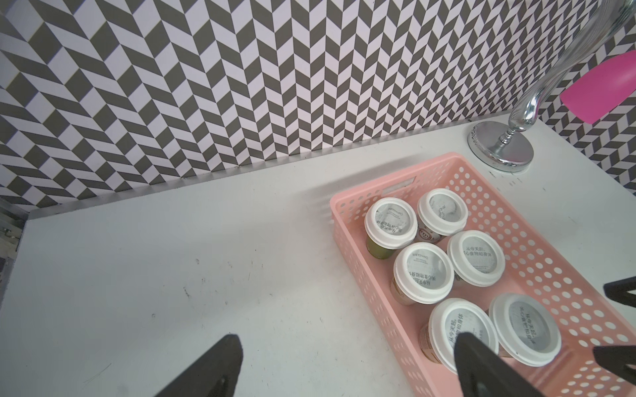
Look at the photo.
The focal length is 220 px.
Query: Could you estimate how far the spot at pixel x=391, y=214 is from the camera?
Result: Depth: 0.321 meters.
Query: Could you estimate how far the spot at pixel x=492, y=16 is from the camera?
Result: Depth: 0.416 meters.
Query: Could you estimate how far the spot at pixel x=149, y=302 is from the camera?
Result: Depth: 0.296 meters.
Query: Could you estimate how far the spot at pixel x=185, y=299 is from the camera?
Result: Depth: 0.302 meters.
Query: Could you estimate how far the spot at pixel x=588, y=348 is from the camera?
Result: Depth: 0.292 meters.
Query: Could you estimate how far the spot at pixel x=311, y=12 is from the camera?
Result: Depth: 0.306 meters.
